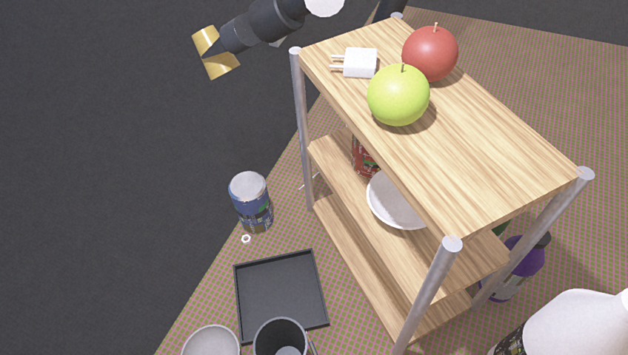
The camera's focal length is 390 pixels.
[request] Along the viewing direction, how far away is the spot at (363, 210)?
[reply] 560 mm
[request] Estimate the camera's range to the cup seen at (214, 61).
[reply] 748 mm
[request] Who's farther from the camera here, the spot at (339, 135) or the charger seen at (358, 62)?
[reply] the spot at (339, 135)
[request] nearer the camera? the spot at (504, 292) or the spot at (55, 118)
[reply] the spot at (504, 292)
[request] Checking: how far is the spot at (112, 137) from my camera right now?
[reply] 2235 mm
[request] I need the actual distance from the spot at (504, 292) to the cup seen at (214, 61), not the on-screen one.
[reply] 650 mm
